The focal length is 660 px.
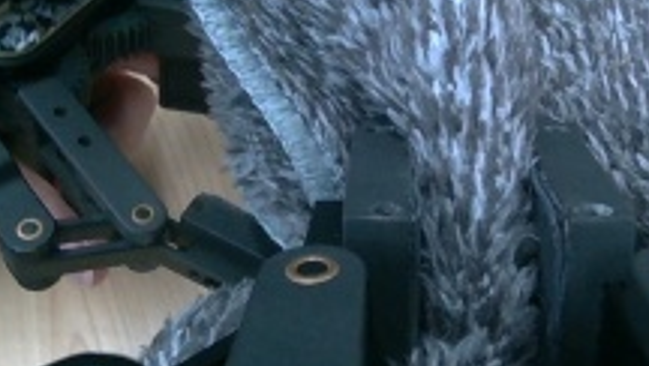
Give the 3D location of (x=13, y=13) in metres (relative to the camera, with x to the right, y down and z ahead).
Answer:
(-0.073, -0.041, 0.163)

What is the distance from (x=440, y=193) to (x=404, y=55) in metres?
0.020

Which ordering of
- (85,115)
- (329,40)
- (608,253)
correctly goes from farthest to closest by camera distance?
(85,115), (329,40), (608,253)

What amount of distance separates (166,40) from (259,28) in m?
0.099

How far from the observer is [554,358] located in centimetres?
7.8

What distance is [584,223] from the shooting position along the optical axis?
71 millimetres

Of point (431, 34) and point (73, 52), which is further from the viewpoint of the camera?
point (73, 52)

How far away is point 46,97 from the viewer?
0.161 metres

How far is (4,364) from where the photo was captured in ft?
0.876

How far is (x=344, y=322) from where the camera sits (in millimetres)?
64

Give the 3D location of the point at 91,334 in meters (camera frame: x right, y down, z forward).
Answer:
(-0.085, 0.056, 0.260)

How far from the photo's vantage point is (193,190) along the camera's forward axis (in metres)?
0.271

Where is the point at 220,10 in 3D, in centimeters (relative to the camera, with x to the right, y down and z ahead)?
(-1.6, -2.7, 10.2)

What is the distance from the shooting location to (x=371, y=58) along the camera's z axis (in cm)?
9.2

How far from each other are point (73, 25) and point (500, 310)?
0.134 m

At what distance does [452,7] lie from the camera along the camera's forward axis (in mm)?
89

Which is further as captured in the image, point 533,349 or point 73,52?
point 73,52

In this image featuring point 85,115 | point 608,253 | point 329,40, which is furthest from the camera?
point 85,115

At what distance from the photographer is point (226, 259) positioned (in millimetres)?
157

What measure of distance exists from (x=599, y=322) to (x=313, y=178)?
45mm
